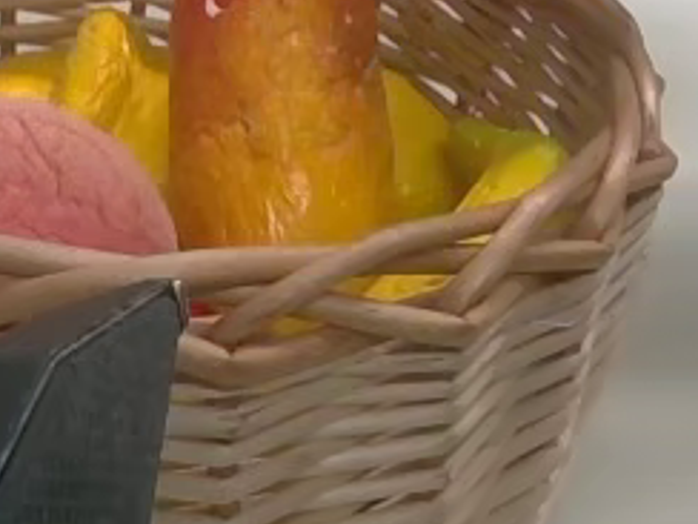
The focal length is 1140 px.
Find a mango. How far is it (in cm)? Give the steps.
Pixel: (281, 130)
Endpoints: (172, 57), (375, 52)
Size in pixels = √((375 - 172)² + (57 - 52)²) = 203 px
True size ≈ 4.1 cm
Distance from the camera = focal length · true size / size in pixels = 1140 · 4.1 / 203 = 23.0 cm
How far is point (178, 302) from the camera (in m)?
0.10
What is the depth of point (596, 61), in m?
0.23
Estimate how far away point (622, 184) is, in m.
0.17
